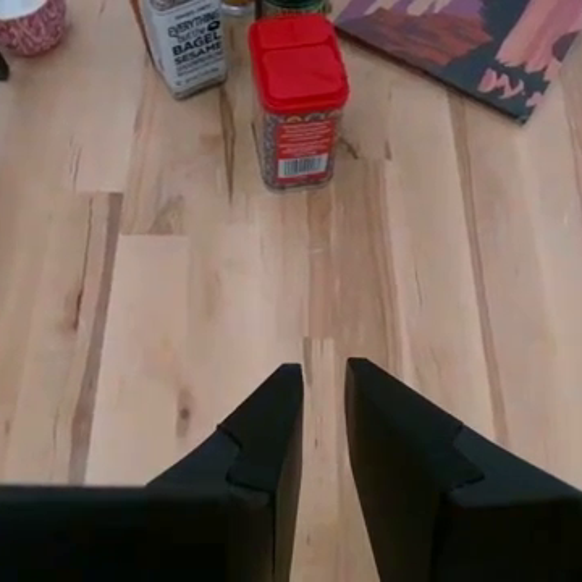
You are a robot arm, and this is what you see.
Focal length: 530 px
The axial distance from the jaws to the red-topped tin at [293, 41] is 21.9 centimetres.
